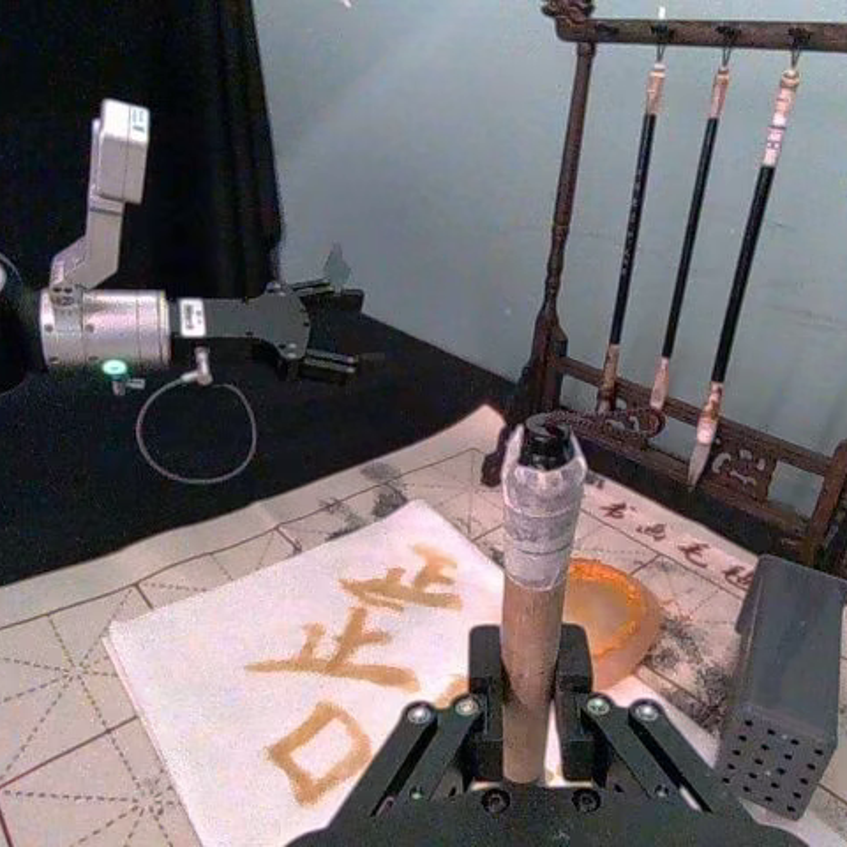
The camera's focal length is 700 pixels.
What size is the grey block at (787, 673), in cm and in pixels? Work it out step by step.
Physical span ≈ 13.1 cm
Edge pixels: (768, 807), (803, 566)
Span in the image = √((803 - 768)² + (807 - 566)²) = 244 px
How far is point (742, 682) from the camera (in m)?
0.334
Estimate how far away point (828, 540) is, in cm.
42.8
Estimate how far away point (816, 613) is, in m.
0.370
